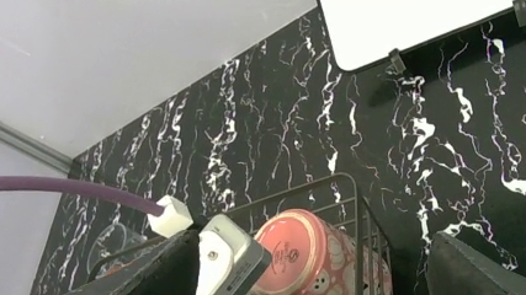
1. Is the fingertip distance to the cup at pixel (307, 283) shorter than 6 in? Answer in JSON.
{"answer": false}
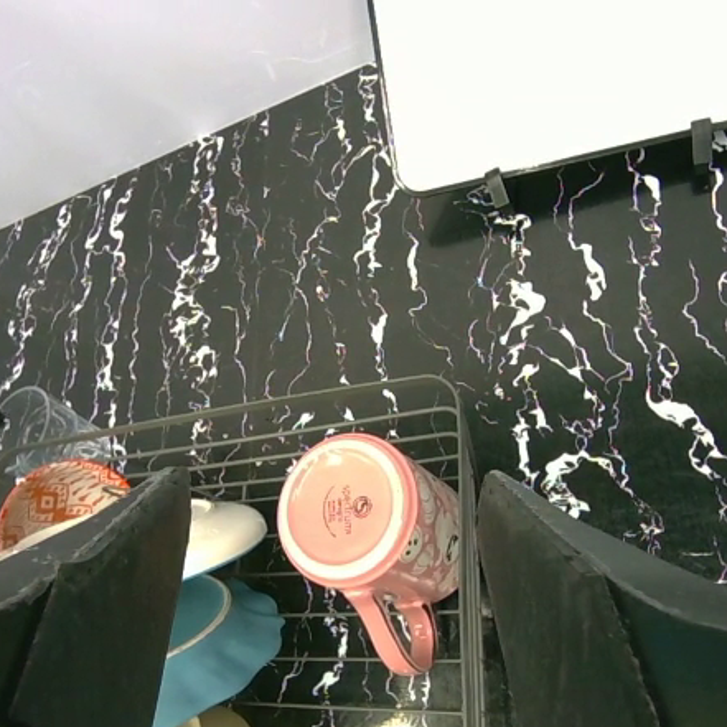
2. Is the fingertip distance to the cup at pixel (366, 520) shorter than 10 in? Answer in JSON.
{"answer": true}
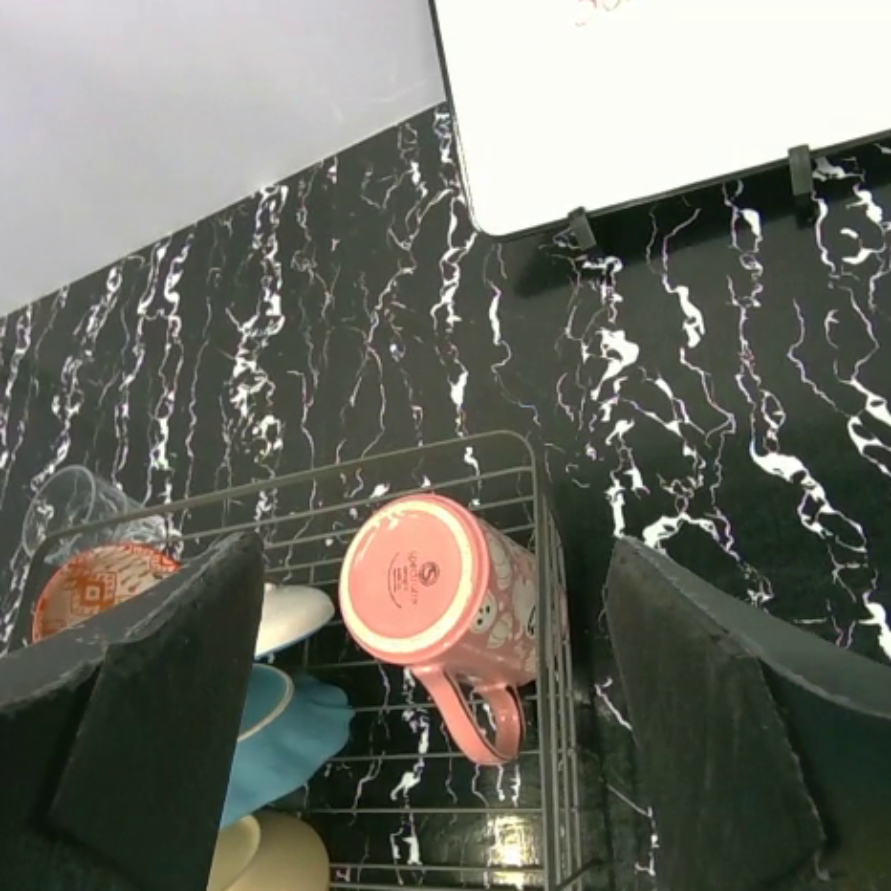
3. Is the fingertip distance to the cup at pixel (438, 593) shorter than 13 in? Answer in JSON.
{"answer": true}
